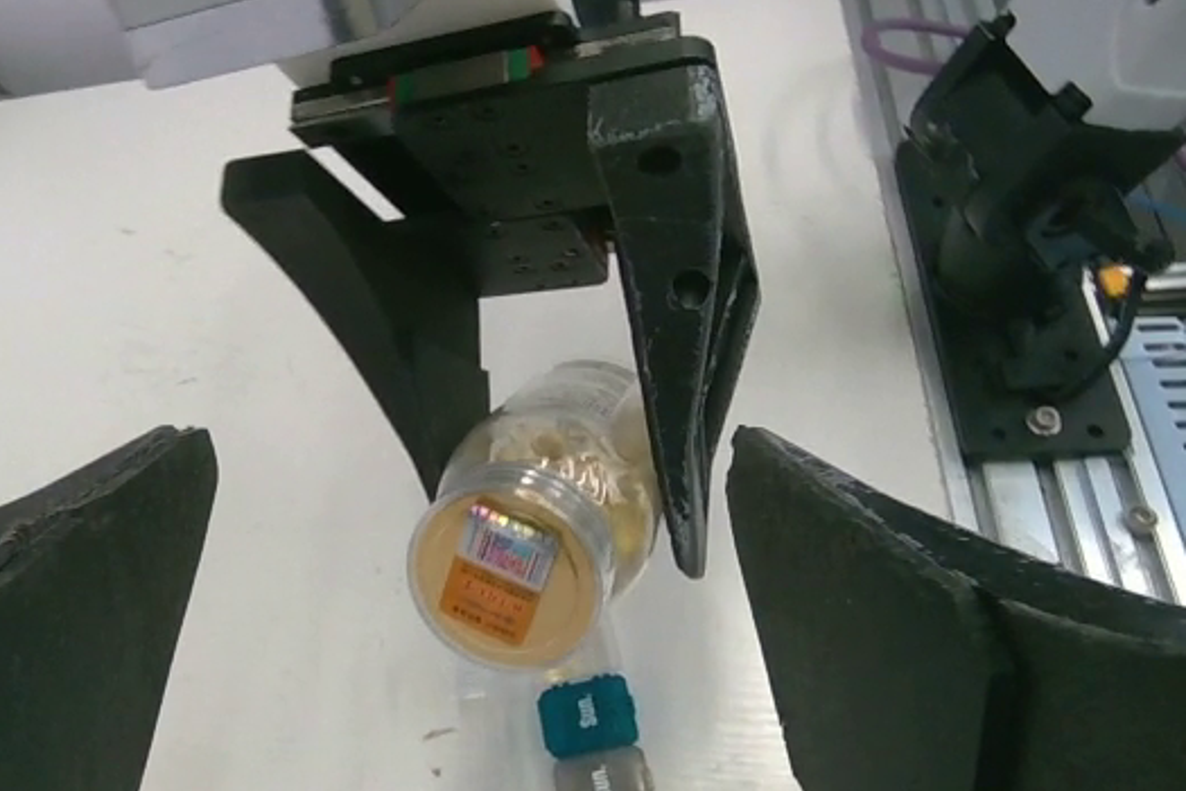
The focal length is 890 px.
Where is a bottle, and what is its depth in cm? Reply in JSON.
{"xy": [541, 525], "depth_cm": 16.8}
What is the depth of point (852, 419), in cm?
43.5
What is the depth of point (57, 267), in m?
0.632
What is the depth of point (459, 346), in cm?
23.6
